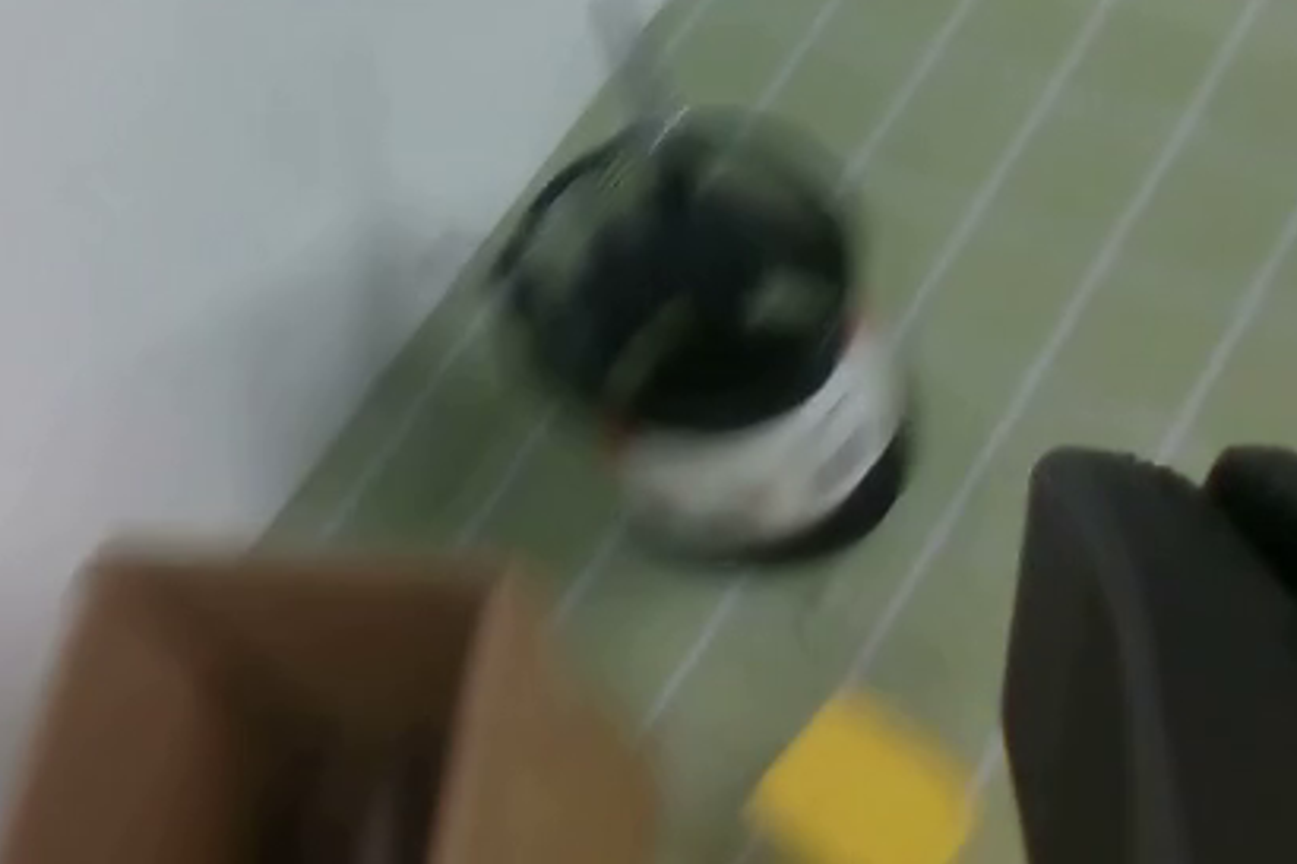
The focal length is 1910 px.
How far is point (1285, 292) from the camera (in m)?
0.516
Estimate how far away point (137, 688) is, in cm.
45.3
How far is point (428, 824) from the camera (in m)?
0.497
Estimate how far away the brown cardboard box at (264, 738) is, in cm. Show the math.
Physical span ≈ 13.9 cm
Opposite edges: (36, 738), (621, 738)
Apparent span = 621 - 36 = 585 px
Distance = focal length * physical span / apparent span = 1910 * 13.9 / 585 = 45.4 cm
